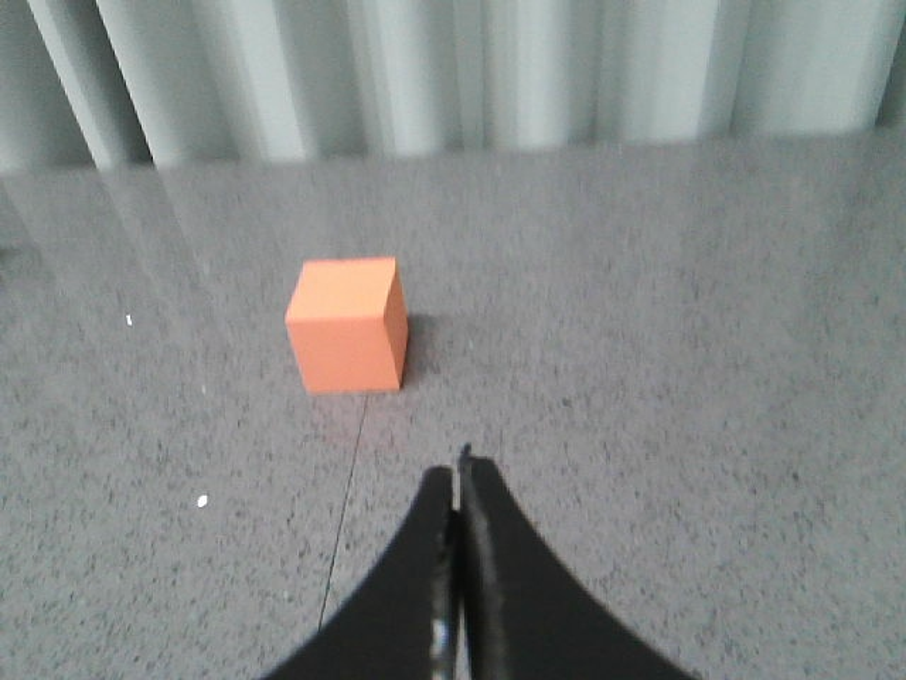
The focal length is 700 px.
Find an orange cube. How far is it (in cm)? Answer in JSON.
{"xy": [347, 326], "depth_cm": 40.7}
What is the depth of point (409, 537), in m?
0.089
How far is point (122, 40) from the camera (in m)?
0.660
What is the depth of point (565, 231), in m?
0.567
